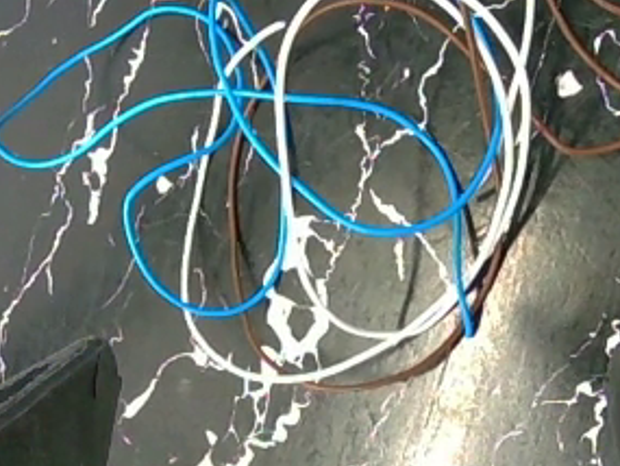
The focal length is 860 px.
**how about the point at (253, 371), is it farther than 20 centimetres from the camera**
Yes.

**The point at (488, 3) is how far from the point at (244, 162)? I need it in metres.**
0.089 metres.

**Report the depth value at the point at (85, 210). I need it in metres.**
0.305 metres.

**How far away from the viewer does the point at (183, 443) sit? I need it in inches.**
10.9 inches.

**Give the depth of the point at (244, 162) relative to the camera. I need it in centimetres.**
26.8 centimetres.

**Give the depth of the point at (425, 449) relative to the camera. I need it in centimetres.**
23.1 centimetres.

